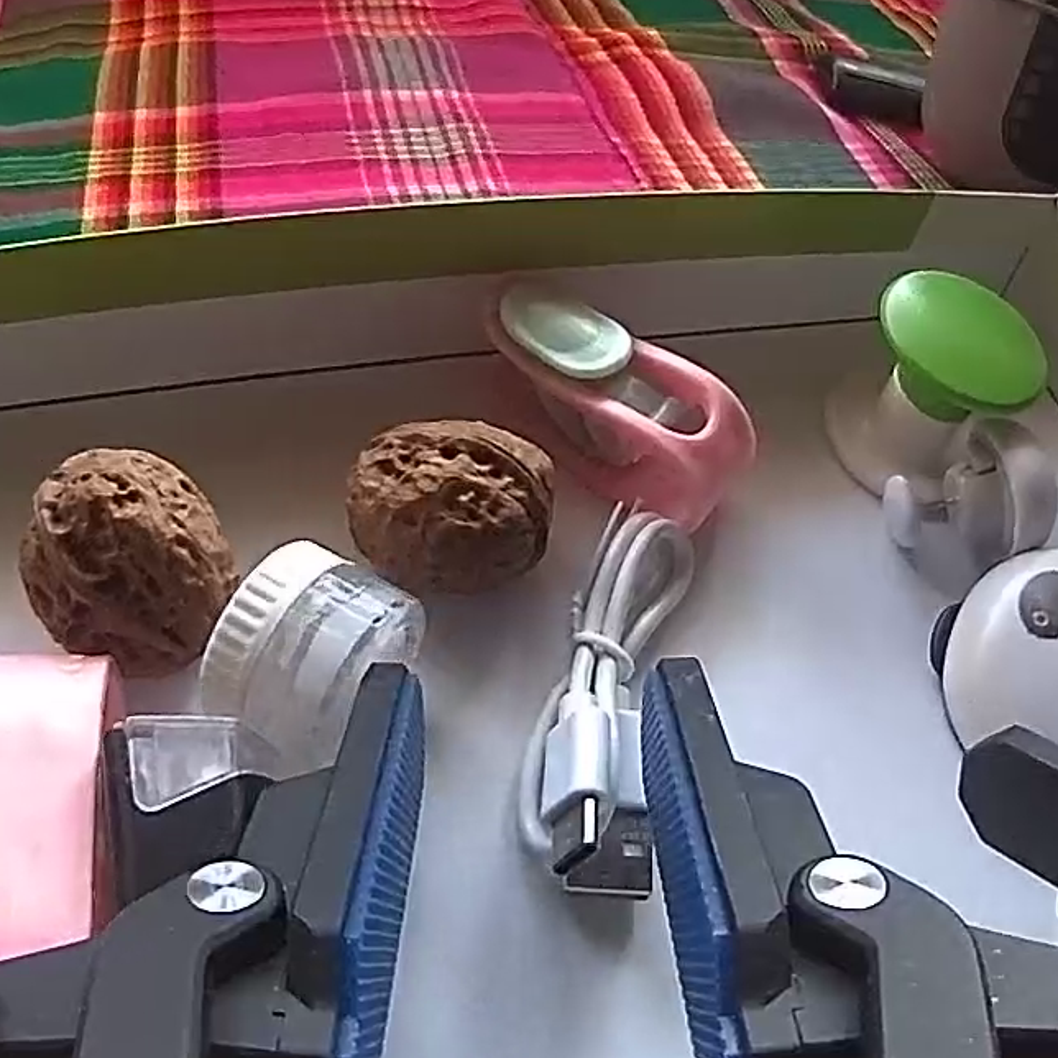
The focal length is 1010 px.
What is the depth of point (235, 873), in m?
0.08
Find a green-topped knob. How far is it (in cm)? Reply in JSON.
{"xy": [961, 345], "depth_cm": 16.4}
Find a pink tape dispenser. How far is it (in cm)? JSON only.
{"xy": [653, 426], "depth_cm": 15.4}
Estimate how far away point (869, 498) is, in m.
0.18
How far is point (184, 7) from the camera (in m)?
0.26
